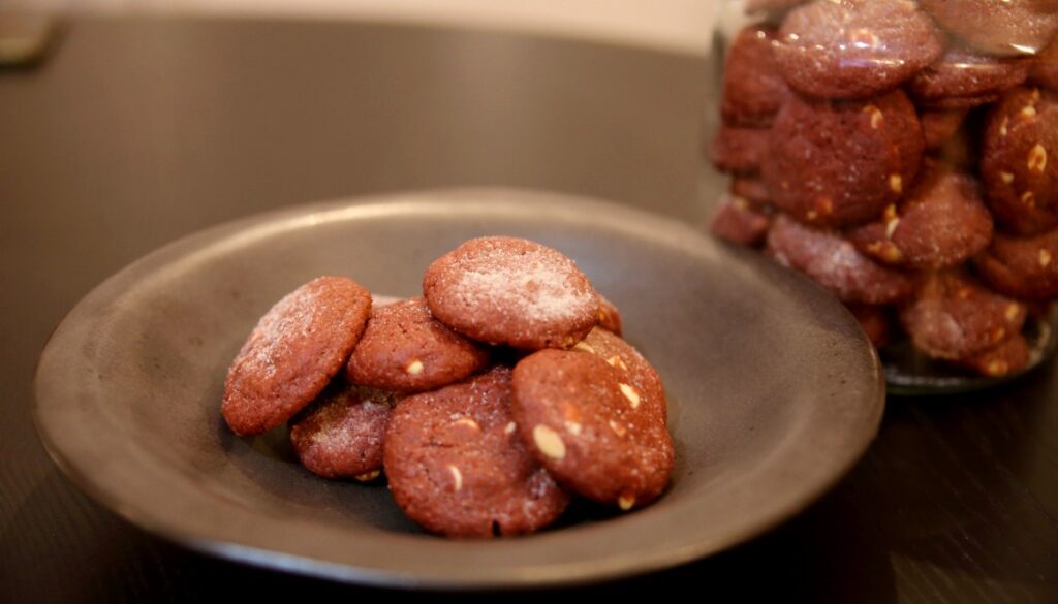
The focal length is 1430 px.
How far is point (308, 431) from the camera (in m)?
0.43
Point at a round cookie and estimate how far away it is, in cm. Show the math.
Location: (467, 464)
Edges: (401, 402), (542, 527)
Apparent span = sqrt((542 - 401)^2 + (527 - 402)^2) = 188 px
Real span: about 5.2 cm
Distance from the camera = focal length * real span / apparent span = 1430 * 5.2 / 188 = 39.6 cm
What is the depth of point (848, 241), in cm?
49.0
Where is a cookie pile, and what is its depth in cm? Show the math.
Location: (463, 389)
Edges: (234, 360), (665, 418)
Apparent span = sqrt((665 - 234)^2 + (418 - 360)^2) = 435 px
Real span: about 12.5 cm
Distance from the camera = focal length * real span / apparent span = 1430 * 12.5 / 435 = 41.1 cm
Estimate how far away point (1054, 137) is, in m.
0.46
